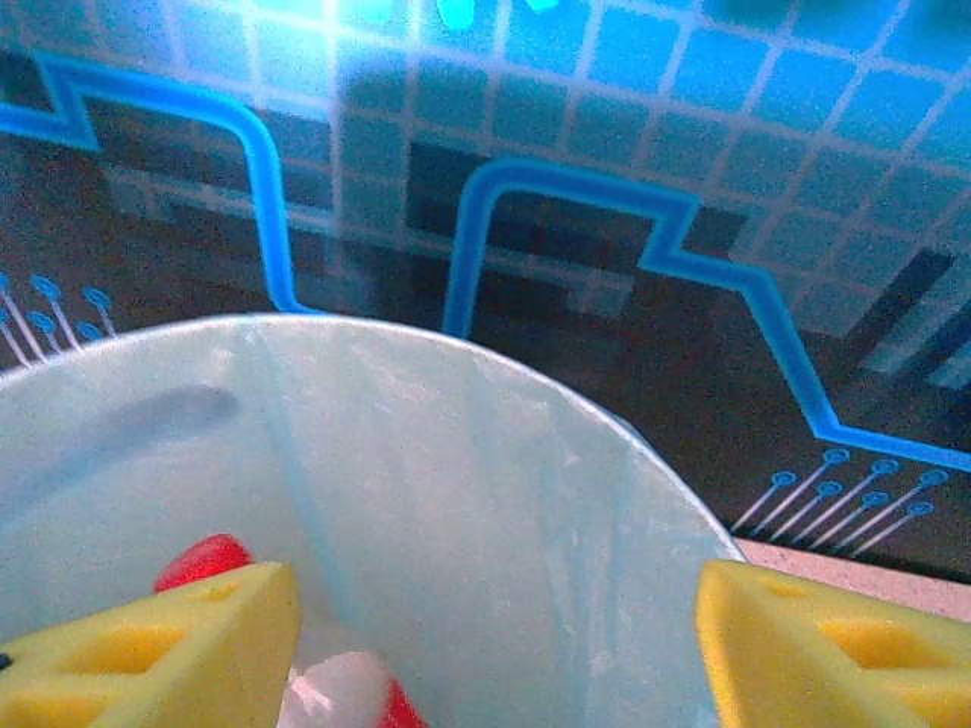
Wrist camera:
The off-center distance of the blue-lined bin @ (455, 501) from the gripper centerline is 0.013m left.
Looking down the gripper's axis, the fingertips are behind the blue-lined bin @ (455, 501) by 0.102m.
